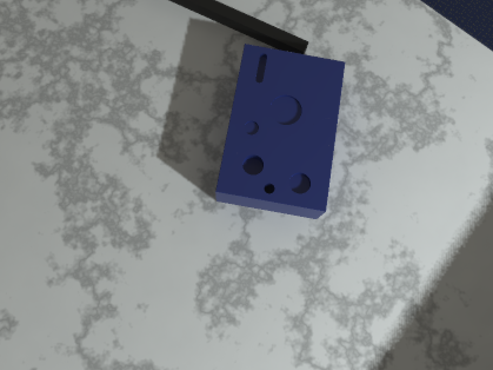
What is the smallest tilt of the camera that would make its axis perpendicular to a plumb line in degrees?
about 76°

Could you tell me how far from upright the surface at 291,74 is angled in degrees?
about 90°

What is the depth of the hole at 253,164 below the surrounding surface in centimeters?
about 1.2cm

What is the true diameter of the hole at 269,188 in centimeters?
about 1.1cm

